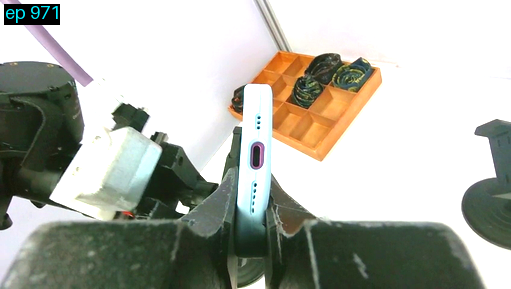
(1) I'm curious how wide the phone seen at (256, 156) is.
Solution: Probably around 0.012 m.
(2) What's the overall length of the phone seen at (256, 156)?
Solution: That's around 0.069 m.
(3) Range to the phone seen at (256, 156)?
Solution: Close to 0.102 m.
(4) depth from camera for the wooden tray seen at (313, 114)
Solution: About 0.636 m from the camera.
